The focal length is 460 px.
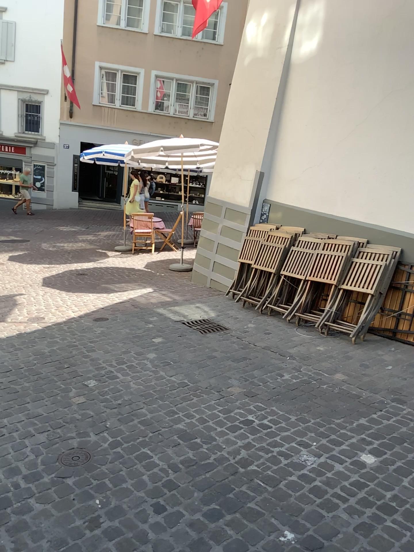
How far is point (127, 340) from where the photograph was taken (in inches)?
176

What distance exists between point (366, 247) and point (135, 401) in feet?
9.90

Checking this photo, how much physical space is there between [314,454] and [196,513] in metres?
0.81

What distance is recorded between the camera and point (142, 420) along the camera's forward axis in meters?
2.97

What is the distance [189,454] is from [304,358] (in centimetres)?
186

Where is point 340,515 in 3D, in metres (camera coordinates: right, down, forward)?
(0.61, 1.11, 2.12)

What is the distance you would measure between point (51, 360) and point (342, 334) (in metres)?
2.90

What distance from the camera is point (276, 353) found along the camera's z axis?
4.26 meters

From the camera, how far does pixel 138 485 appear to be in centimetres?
234

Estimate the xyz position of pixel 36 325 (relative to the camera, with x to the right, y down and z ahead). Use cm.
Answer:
(-181, 54, 485)

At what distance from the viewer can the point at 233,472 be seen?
2.44m

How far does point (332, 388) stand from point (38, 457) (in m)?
2.13

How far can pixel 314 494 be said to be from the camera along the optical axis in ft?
7.41

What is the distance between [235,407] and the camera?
3176 millimetres

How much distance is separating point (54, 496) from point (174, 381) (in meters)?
1.43

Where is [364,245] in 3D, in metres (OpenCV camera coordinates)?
(1.69, -0.31, 4.97)

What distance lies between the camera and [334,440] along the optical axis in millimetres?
2764

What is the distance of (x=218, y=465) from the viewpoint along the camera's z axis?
250 centimetres
